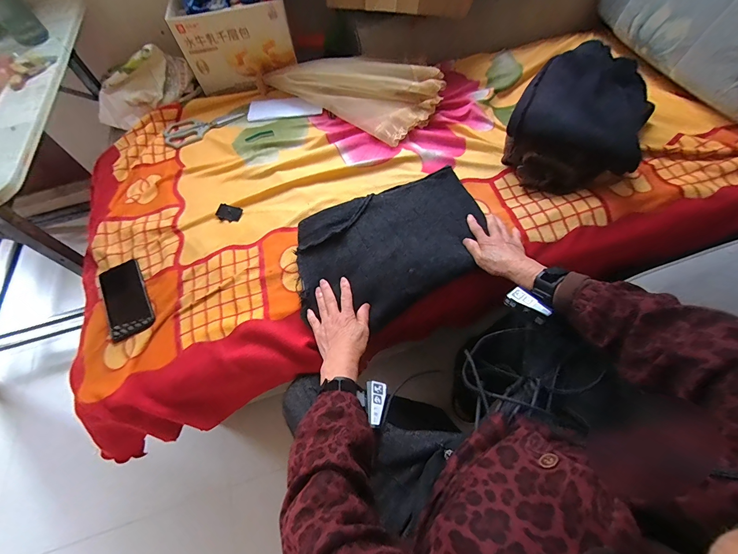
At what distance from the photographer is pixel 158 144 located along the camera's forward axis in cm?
91.2

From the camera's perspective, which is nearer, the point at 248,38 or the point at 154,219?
the point at 154,219

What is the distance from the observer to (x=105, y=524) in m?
0.937

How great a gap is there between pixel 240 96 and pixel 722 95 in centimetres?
122.8

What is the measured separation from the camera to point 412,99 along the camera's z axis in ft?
2.900

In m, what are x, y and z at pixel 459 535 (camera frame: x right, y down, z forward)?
(0.064, 0.183, 0.230)

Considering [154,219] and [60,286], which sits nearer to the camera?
[154,219]

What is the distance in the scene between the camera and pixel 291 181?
0.774m

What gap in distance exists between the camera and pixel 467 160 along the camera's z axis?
0.793 metres

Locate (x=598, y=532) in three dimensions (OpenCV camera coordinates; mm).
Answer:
(130, 145, 184)

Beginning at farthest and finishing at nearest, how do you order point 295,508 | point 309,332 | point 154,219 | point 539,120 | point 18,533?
point 18,533, point 154,219, point 539,120, point 309,332, point 295,508

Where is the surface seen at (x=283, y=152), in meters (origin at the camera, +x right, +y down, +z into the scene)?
(-0.226, -0.327, 0.854)

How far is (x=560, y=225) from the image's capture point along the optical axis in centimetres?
66.2

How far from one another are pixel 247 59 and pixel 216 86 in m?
0.134

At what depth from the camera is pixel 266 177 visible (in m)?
0.803

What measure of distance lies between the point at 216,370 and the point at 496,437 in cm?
47.0

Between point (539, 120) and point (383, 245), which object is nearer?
point (383, 245)

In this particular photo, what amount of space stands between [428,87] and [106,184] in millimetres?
876

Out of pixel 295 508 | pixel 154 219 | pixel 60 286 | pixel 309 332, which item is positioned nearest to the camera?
pixel 295 508

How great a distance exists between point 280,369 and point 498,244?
1.507 ft

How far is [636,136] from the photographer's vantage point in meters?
0.736

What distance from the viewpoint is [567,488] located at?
227 millimetres

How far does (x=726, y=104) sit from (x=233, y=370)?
1.198 meters
